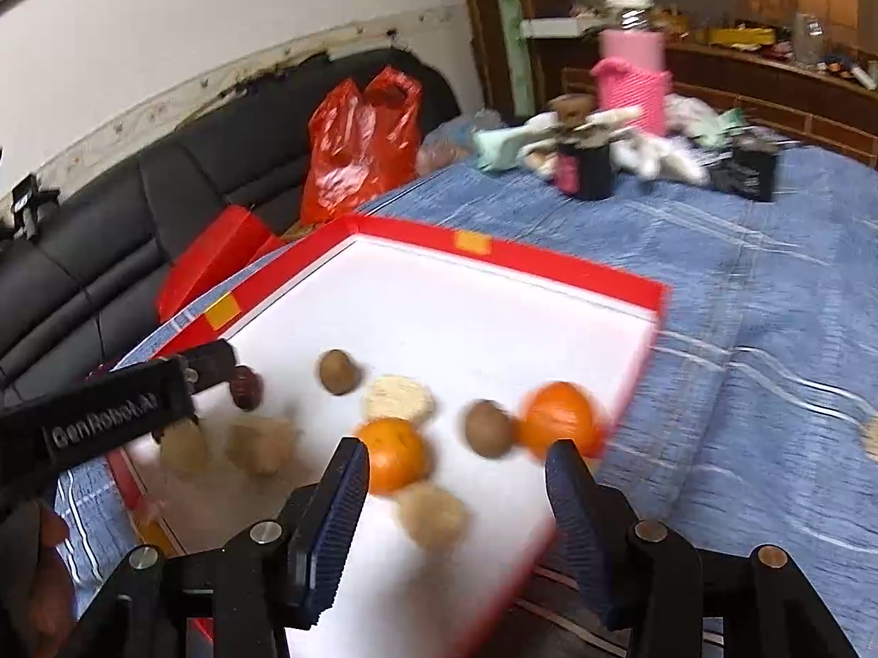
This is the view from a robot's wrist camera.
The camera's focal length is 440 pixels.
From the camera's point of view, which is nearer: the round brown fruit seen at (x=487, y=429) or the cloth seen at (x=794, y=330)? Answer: The round brown fruit
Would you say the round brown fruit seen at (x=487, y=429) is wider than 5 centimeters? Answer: No
